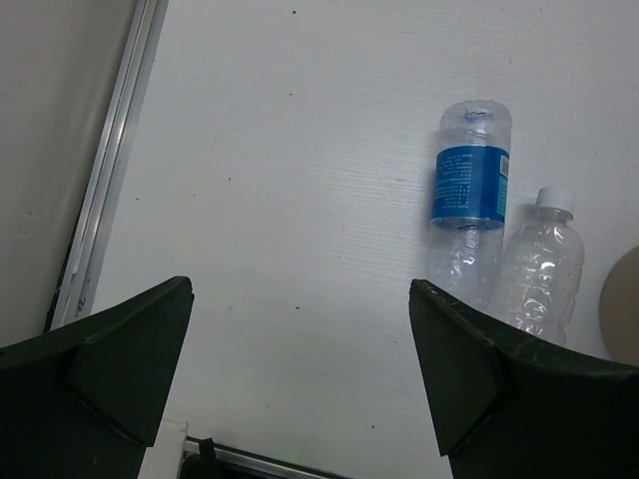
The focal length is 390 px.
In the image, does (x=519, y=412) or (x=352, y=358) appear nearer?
(x=519, y=412)

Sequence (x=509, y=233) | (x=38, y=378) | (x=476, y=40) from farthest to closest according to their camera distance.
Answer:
(x=476, y=40) > (x=509, y=233) > (x=38, y=378)

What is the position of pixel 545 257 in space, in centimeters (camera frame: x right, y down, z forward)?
(20.0, 1.2, 33.3)

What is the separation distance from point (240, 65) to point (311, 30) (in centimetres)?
8.9

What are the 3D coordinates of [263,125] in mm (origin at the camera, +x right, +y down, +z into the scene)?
(-54, -130, 431)

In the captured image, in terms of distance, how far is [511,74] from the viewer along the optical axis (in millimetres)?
403

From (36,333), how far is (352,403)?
0.387 m

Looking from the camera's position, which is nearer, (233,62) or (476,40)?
(476,40)

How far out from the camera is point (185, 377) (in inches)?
15.94

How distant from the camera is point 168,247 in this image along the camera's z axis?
1.401 feet

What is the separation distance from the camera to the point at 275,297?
15.87 inches

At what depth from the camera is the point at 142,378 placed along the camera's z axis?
11.0 centimetres

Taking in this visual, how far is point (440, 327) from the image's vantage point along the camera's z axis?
0.112 meters

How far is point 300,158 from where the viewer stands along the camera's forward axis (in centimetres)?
42.0

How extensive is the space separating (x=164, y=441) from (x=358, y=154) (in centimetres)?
35.5

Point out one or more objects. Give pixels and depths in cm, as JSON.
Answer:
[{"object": "metal rail", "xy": [110, 160], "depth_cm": 46.6}]

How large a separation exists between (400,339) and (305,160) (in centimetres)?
20.9

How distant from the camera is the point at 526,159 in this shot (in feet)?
1.276
